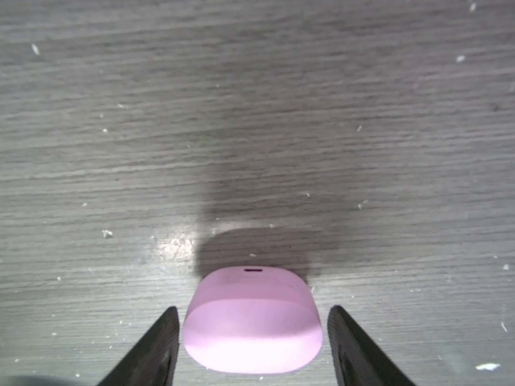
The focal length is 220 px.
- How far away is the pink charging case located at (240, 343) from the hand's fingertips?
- ~0.5 inches.
